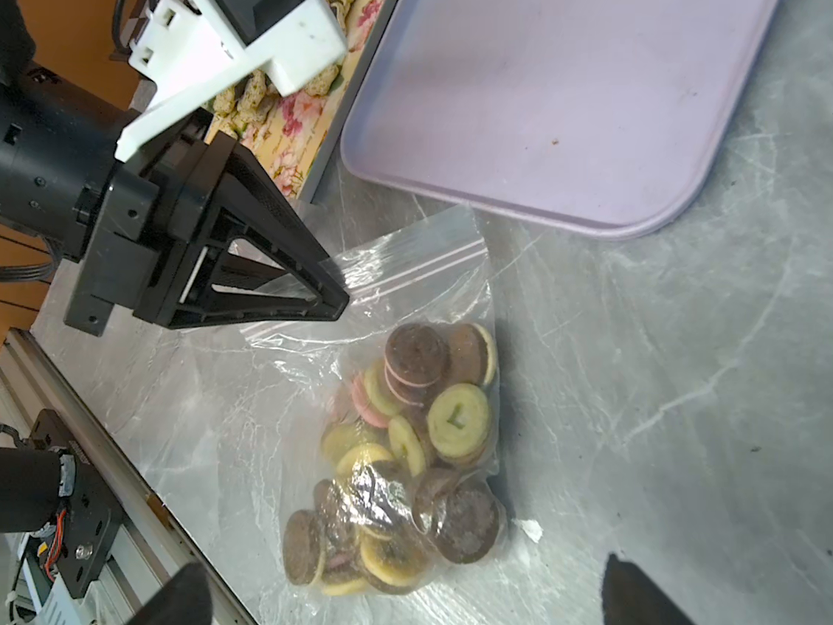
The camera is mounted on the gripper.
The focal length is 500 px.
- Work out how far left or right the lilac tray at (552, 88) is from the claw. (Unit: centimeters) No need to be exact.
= right by 7
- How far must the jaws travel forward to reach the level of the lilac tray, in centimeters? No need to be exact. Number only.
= 22
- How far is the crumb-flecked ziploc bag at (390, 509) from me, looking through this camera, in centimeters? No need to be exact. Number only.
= 21
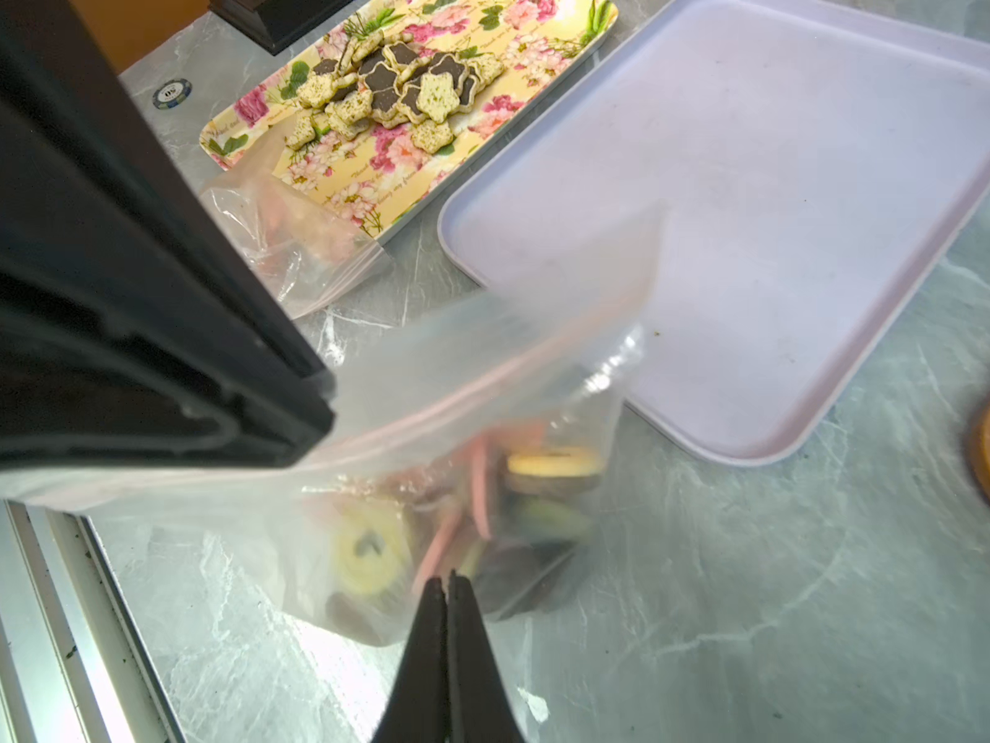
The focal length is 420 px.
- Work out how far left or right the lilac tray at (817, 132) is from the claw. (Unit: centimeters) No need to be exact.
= right by 23
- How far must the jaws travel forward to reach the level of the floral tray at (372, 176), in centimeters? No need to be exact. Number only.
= 27
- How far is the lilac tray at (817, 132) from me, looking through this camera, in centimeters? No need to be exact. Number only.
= 25
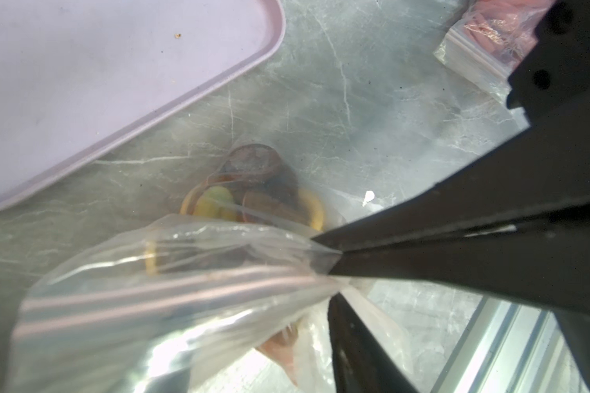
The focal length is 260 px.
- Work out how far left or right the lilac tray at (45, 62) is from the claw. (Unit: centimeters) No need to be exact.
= left by 12
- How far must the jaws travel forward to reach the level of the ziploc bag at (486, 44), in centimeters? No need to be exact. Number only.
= 17
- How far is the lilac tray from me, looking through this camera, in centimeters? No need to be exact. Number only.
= 14
